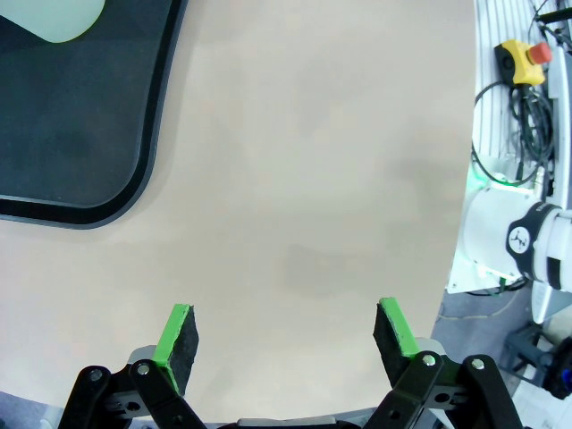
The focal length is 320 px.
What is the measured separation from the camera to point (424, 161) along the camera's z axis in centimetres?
28.8

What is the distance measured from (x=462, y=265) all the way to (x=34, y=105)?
1.967 ft

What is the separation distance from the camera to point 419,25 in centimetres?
26.1

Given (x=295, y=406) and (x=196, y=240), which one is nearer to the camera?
(x=196, y=240)

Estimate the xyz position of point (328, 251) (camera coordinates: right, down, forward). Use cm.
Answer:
(3.7, 2.7, 27.8)

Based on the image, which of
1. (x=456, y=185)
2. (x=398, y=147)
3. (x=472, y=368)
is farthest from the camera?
(x=456, y=185)

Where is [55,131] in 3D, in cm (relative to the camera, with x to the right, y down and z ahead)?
(-17.5, -6.7, 19.7)

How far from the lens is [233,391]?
281 millimetres

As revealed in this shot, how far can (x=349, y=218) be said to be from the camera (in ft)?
0.908

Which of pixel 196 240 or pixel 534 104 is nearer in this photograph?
pixel 196 240

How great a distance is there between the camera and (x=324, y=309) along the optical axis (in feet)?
0.945

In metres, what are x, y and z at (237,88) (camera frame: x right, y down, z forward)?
(-0.037, -0.101, 0.232)

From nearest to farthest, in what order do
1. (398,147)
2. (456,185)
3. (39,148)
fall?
1. (39,148)
2. (398,147)
3. (456,185)

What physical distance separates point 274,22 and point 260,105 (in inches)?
2.87

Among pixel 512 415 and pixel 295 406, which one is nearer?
pixel 512 415

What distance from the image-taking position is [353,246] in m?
0.283

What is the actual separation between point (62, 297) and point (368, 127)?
0.301 metres

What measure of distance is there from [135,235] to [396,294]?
24.8cm

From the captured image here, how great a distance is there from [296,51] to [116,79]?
0.143 meters

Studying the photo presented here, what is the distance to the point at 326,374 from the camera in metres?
0.305

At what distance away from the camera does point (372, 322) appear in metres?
0.306

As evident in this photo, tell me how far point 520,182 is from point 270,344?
1.537 feet

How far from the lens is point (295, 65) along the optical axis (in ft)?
0.787
